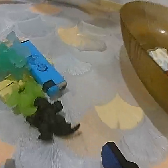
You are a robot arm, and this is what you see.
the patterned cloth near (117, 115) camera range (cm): 18.7
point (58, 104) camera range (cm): 16.2
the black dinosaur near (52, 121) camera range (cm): 15.6
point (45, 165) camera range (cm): 13.7
